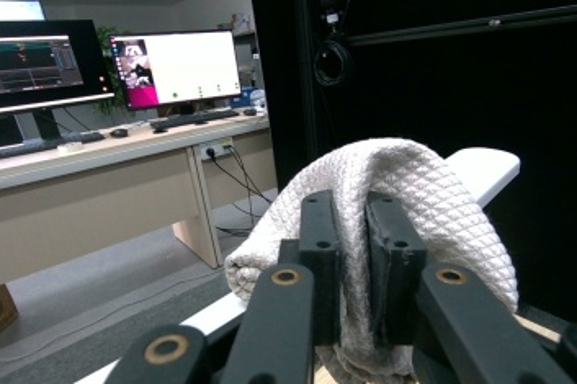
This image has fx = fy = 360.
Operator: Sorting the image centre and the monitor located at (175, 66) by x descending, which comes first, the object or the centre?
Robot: the centre
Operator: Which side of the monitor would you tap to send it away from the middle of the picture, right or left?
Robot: right
